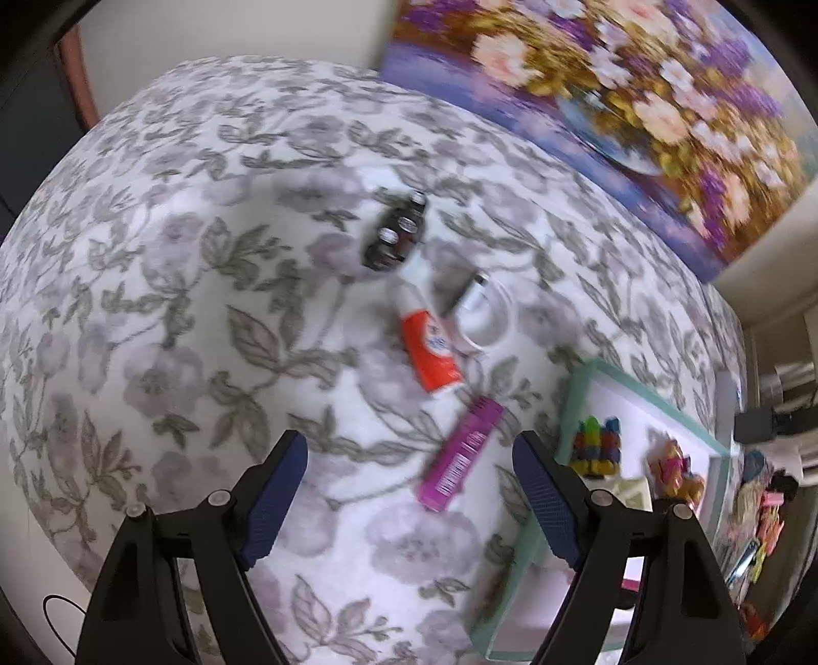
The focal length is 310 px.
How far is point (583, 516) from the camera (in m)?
0.065
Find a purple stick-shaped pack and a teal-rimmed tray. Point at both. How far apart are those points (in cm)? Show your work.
Purple stick-shaped pack: at (460, 455), depth ≈ 18.4 cm
Teal-rimmed tray: at (568, 408), depth ≈ 20.5 cm
Gap in the image plane ≈ 8.7 cm
Depth gap = 20.5 - 18.4 = 2.1 cm
Distance = √(gap in the image plane² + depth gap²) = √(8.7² + 2.1²) = 8.9 cm
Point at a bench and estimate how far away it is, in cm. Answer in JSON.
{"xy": [152, 317], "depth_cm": 17.8}
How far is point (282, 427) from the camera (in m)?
0.179
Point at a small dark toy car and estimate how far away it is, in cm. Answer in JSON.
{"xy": [397, 233], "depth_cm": 19.9}
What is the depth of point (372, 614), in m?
0.151
